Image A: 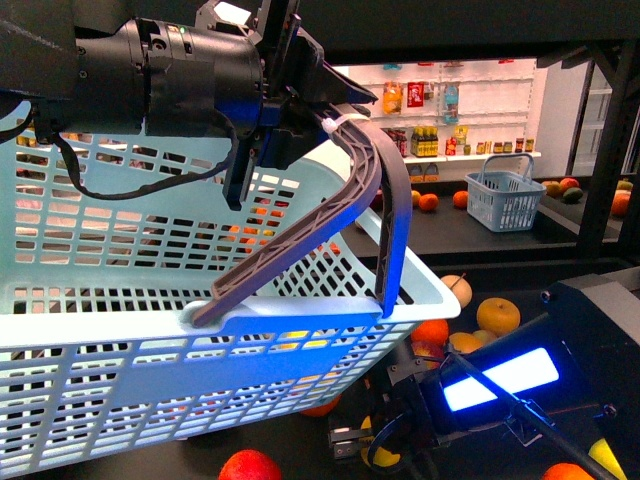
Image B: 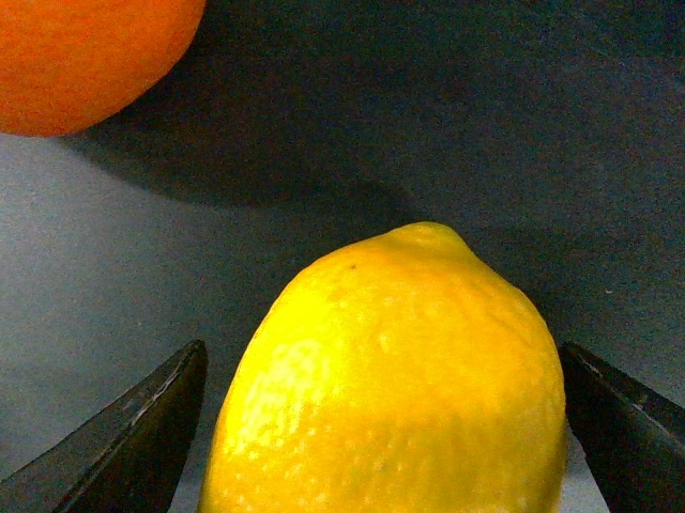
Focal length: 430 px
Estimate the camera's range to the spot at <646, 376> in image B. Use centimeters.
11.6 cm

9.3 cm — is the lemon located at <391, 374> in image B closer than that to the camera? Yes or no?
yes

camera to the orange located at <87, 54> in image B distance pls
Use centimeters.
8.0 cm

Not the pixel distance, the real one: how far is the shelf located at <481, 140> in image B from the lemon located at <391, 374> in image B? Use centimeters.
8.4 cm

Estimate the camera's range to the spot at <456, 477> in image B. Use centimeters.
6.1 cm

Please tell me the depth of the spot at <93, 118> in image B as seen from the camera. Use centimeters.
10.1 cm

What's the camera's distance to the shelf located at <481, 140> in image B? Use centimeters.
12.1 cm

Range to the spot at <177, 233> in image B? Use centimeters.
12.3 cm

